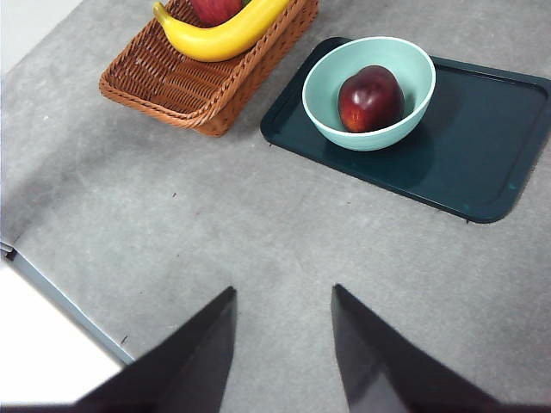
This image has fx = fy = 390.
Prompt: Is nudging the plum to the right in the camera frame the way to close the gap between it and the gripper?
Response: no

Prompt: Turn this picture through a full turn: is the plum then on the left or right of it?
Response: right

